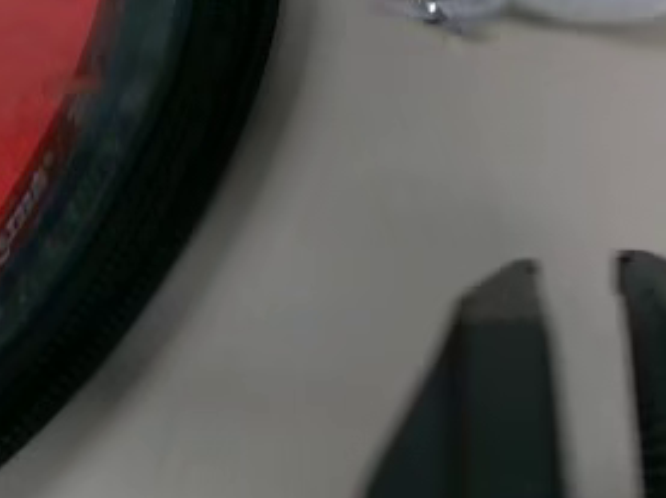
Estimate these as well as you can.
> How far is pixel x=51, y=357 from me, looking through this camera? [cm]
about 14.2 cm
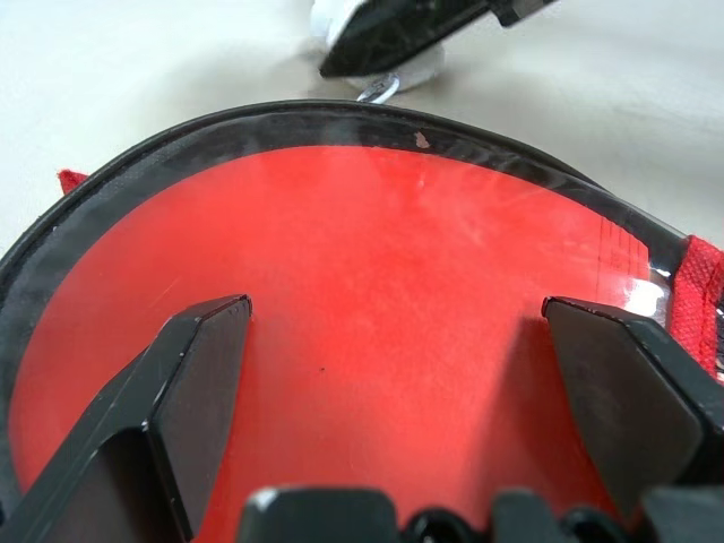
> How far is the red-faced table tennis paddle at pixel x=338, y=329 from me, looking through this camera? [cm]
about 10.9 cm
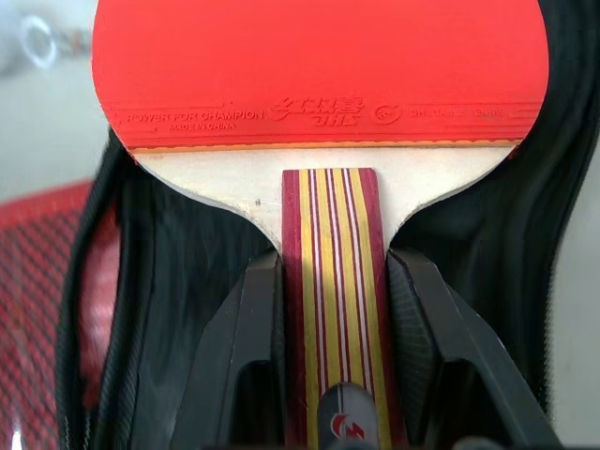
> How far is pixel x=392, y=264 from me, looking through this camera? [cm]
about 8.5 cm
